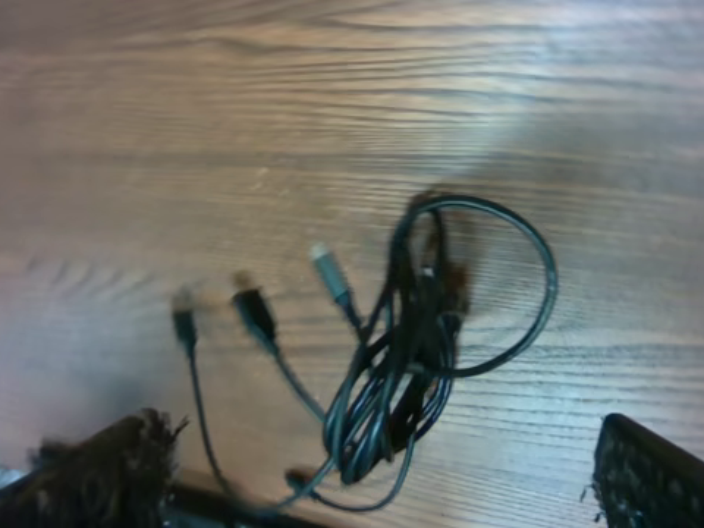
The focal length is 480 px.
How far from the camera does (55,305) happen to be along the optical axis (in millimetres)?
437

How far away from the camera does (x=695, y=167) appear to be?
21.0cm

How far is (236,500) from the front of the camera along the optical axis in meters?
0.424

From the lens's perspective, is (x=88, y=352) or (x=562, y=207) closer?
(x=562, y=207)

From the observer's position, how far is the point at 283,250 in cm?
32.0

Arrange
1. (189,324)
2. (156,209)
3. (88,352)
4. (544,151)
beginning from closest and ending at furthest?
(544,151) < (156,209) < (189,324) < (88,352)

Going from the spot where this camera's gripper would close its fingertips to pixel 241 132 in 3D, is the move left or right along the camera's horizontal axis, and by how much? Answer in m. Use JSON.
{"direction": "left", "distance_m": 0.076}

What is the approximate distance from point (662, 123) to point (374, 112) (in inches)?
5.70

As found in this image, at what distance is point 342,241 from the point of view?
0.984 feet

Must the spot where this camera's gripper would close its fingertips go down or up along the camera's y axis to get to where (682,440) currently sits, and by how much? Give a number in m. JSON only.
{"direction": "down", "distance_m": 0.065}

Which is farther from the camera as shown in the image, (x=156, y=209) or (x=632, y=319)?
(x=156, y=209)

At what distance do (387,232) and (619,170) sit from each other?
12.9cm

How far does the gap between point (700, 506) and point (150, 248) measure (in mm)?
368

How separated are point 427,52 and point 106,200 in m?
0.264

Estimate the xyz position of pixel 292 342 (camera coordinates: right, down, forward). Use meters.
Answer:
(-0.041, 0.055, 0.342)

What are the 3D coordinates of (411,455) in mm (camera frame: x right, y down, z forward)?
(42, 134, 331)

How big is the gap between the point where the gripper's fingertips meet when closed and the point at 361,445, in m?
0.138

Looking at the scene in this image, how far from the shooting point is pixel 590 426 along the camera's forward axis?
27.1cm

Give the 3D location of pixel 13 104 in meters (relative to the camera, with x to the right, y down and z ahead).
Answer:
(-0.254, -0.120, 0.377)

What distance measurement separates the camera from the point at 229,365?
1.227ft

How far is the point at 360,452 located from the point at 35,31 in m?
0.357

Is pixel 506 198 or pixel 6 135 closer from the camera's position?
pixel 506 198

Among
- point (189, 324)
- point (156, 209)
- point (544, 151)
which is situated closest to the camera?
point (544, 151)

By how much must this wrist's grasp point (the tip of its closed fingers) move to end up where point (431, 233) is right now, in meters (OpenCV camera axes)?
(0.039, -0.052, 0.179)

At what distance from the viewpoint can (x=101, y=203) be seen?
37.3cm

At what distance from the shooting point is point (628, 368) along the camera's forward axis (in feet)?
0.826

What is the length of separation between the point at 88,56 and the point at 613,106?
33.2 cm
